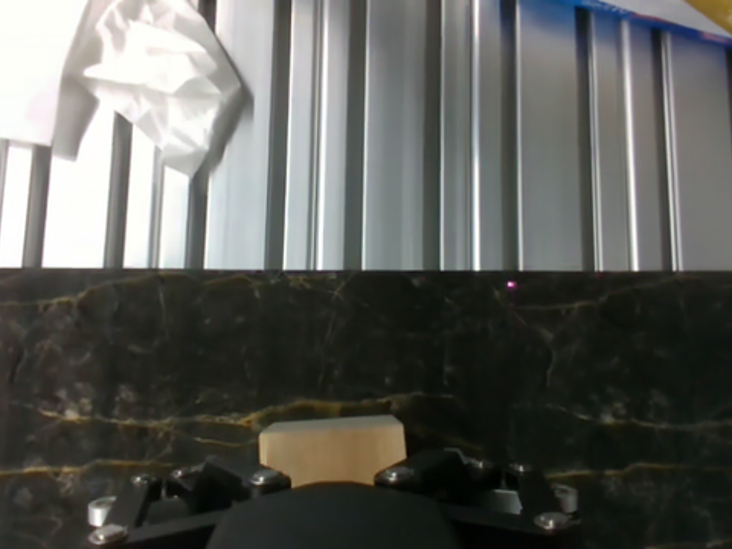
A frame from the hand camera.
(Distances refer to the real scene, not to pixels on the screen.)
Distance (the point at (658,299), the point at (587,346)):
4.3 centimetres
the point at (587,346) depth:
34.6 centimetres
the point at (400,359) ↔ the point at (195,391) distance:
10.1 centimetres
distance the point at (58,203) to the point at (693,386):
32.9 centimetres
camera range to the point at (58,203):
34.6 centimetres
